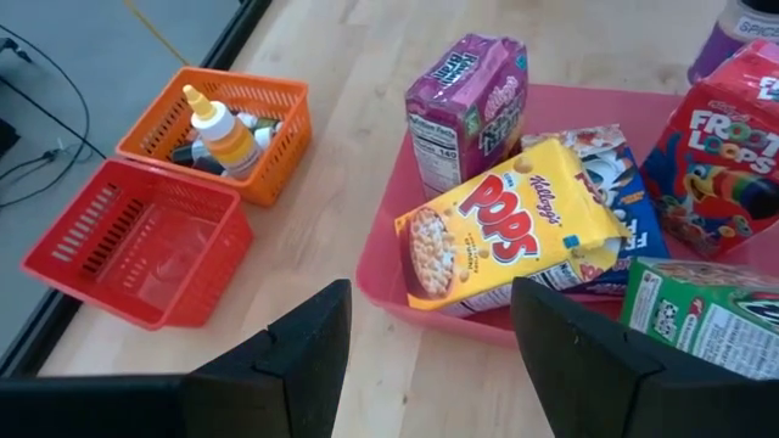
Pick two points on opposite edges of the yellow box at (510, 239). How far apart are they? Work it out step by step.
Physical size ~ 12.4 cm
Endpoints: (409, 293), (597, 194)
Size in the image = sqrt((597 - 409)**2 + (293 - 194)**2) = 212 px
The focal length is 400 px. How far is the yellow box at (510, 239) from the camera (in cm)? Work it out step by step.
Distance from the camera = focal length * physical size / size in the image = 400 * 12.4 / 212 = 23.4 cm
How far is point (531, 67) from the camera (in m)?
0.39
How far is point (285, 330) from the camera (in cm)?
7.4
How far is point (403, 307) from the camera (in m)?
0.23
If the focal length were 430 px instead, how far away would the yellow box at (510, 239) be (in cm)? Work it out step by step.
Distance from the camera = focal length * physical size / size in the image = 430 * 12.4 / 212 = 25.2 cm
